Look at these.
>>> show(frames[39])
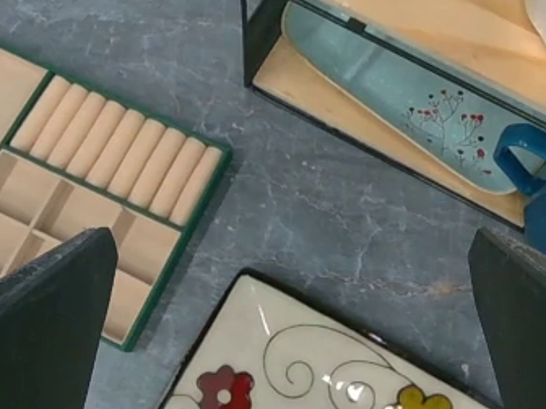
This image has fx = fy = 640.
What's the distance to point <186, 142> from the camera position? 46.2 cm.
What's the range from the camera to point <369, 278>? 45.8 cm.
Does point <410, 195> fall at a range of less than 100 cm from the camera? Yes.
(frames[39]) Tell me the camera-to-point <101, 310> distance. 14.6 cm.
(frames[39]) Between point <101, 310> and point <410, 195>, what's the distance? 35.5 cm.
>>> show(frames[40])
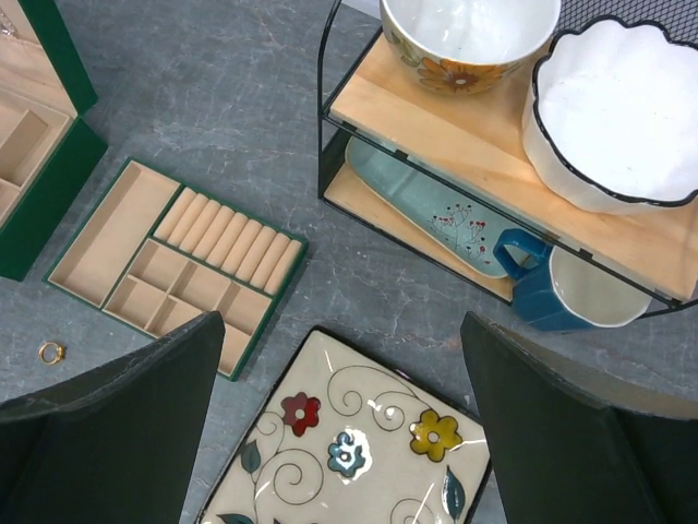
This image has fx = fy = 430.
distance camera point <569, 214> 29.9 cm.
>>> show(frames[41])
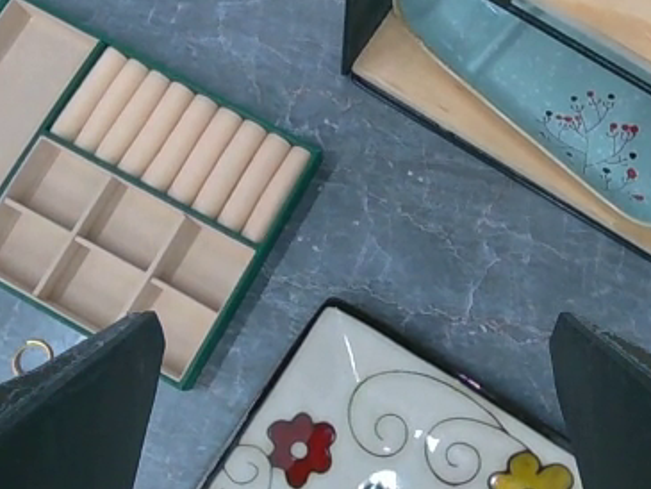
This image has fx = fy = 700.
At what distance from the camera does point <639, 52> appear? 25.7 cm.
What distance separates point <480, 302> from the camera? 40.8 cm.
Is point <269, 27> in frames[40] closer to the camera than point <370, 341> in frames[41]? No.
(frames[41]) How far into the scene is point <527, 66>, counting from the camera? 40.4 cm.
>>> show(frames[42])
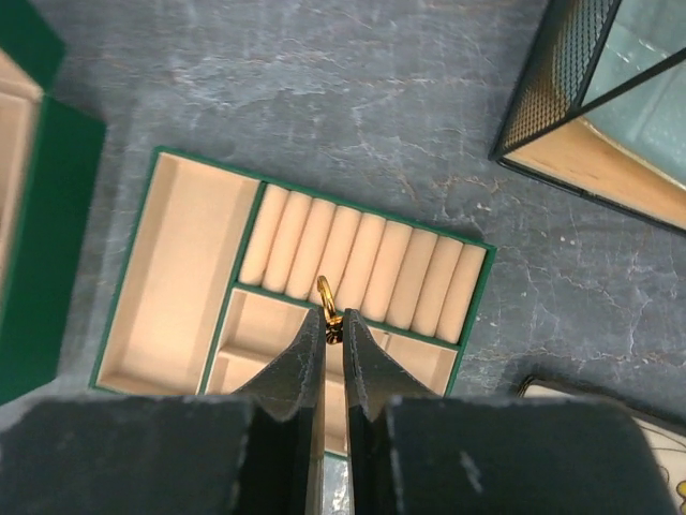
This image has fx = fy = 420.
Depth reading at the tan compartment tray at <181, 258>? 26.9 cm.
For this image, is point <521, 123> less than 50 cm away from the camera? Yes.
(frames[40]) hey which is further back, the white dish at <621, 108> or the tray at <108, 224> The tray.
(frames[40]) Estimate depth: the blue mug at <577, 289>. 33.1 cm.
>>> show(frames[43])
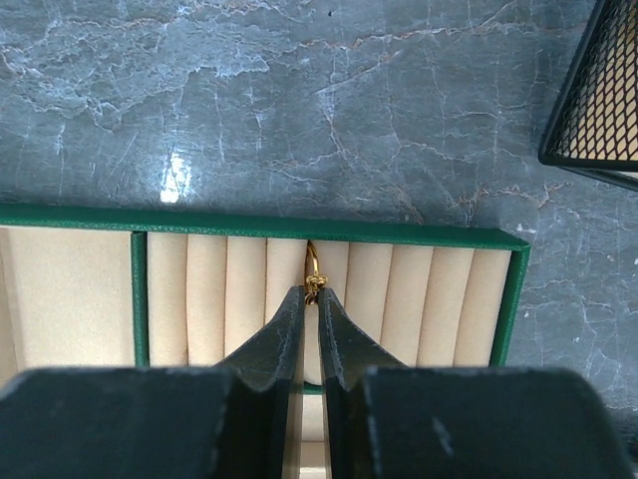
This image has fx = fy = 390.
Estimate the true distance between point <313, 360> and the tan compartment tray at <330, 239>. 5.2 cm.
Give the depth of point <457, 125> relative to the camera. 15.8 cm.
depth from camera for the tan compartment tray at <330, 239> 14.8 cm.
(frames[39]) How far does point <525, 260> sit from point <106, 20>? 45.2 cm.
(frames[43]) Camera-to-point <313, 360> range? 16.2 cm.
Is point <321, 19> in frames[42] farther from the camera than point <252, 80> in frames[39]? No.
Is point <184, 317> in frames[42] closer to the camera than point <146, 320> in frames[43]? No.
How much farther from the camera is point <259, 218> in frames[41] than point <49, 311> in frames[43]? 23.7 cm.
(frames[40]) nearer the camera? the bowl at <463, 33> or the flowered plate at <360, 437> The bowl.
